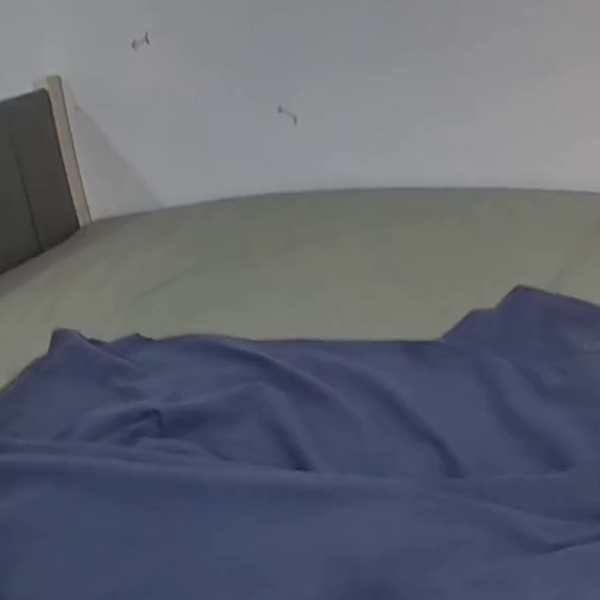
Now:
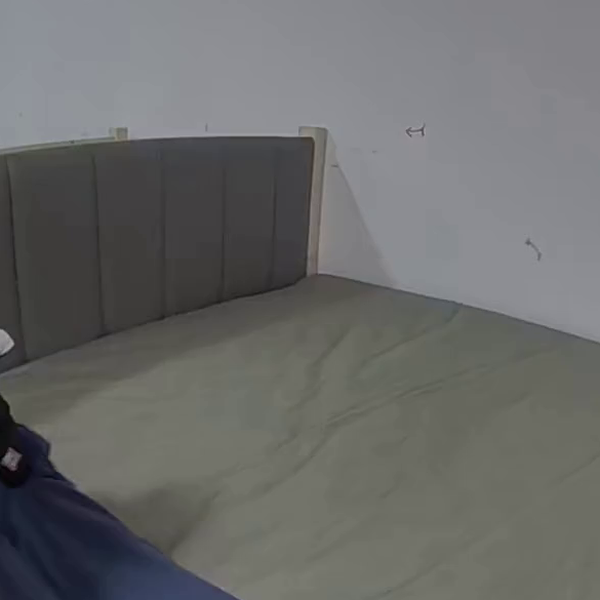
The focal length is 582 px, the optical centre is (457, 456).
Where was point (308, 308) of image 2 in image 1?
[68, 256]
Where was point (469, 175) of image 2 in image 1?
[203, 65]
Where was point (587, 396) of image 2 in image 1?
[354, 236]
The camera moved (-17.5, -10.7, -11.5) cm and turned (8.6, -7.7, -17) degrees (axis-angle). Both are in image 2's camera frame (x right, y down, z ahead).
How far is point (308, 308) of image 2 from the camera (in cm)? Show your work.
Match in image 1: (68, 256)
Lens distortion: too large to triangulate
Depth by eye ≈ 118.2 cm
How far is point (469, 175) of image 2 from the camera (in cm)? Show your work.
Match in image 1: (203, 65)
Lens distortion: too large to triangulate
Depth by eye ≈ 122.4 cm
